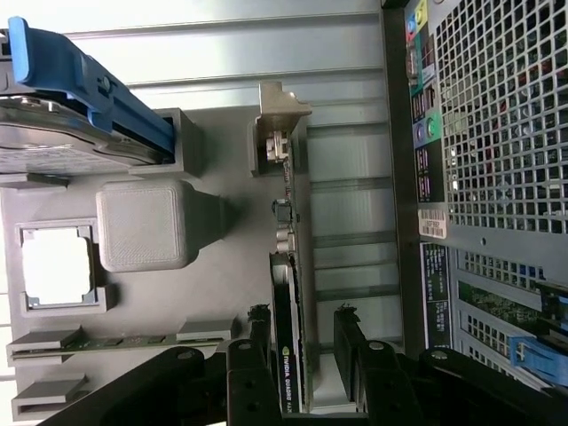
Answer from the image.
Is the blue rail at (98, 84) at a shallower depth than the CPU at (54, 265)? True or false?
True
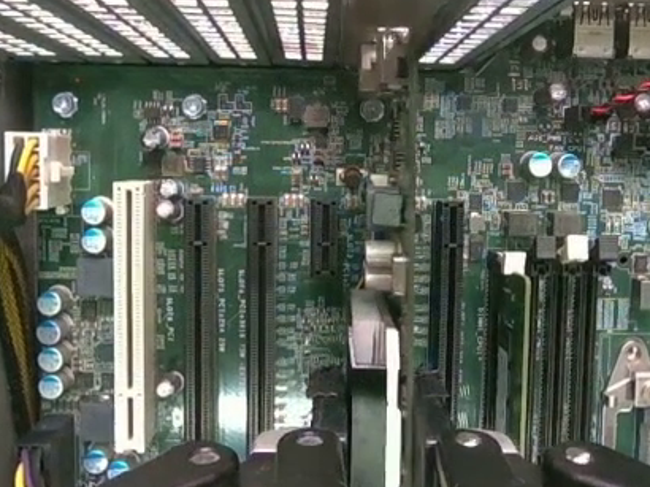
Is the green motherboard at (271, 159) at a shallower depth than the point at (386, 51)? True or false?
False
